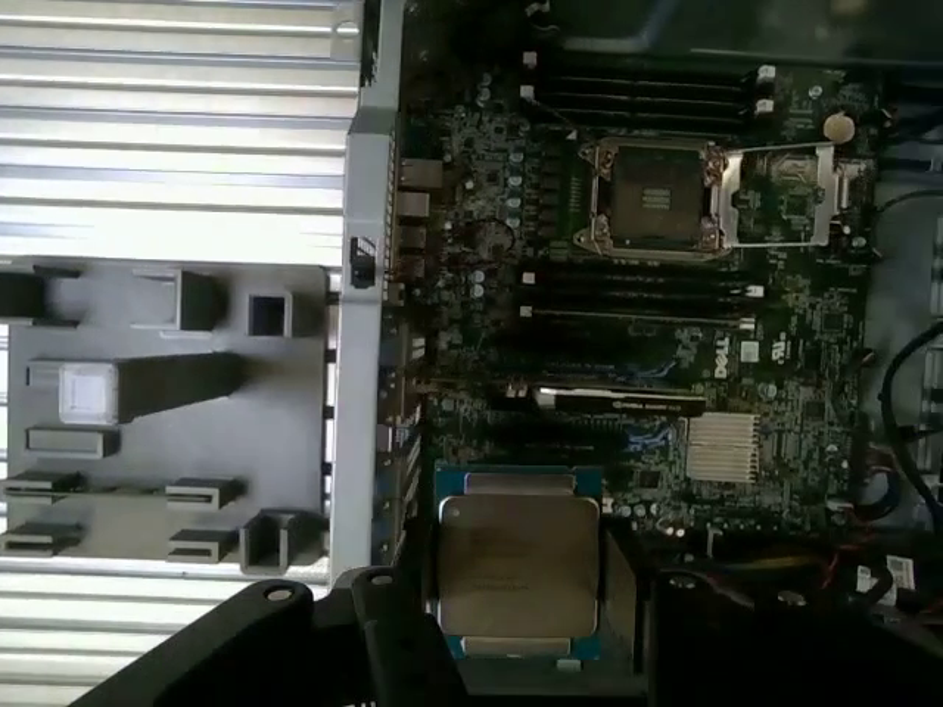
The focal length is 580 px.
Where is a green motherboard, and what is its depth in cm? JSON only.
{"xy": [662, 354], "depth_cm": 38.0}
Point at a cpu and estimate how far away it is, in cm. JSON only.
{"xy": [519, 572], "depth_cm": 15.5}
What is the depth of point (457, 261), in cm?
37.5
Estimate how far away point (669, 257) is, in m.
0.375
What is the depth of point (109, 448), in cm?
39.5
